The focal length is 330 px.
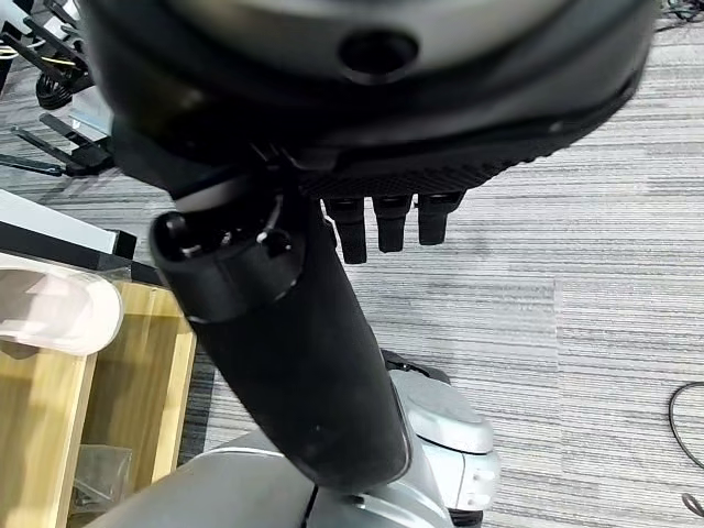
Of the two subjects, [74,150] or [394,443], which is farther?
[74,150]

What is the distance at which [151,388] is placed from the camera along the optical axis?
0.551 m

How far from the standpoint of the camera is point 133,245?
754mm

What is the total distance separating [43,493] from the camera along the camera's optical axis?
0.366m

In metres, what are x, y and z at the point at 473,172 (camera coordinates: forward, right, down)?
(0.065, 0.024, -0.020)

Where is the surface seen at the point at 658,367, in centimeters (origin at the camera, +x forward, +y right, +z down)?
(49.5, 45.8, 14.1)

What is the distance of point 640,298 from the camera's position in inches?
20.57

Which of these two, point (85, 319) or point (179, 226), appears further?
point (85, 319)

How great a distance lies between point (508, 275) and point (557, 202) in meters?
0.151

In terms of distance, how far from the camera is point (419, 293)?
0.596m

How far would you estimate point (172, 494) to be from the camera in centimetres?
9.7

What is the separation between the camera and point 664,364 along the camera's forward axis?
49.3 cm

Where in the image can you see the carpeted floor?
(572, 307)

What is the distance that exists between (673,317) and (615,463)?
0.235 m

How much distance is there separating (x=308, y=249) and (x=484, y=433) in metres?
0.246

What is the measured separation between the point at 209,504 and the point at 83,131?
3.250 ft

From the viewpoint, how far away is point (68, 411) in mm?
384

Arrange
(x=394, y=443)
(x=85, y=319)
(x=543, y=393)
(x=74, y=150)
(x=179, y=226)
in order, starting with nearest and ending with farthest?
(x=179, y=226) → (x=394, y=443) → (x=85, y=319) → (x=543, y=393) → (x=74, y=150)
